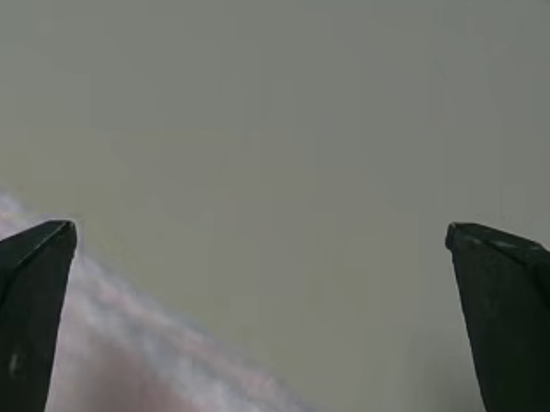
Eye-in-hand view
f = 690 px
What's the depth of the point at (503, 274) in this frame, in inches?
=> Around 4.3 in.
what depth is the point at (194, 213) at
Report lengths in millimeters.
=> Around 221 mm.
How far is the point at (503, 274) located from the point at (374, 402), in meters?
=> Around 0.093 m.
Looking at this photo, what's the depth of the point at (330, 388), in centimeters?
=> Around 19.1 cm.
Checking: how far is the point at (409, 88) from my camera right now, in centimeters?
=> Around 28.9 cm.
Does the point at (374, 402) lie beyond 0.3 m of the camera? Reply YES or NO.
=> NO.
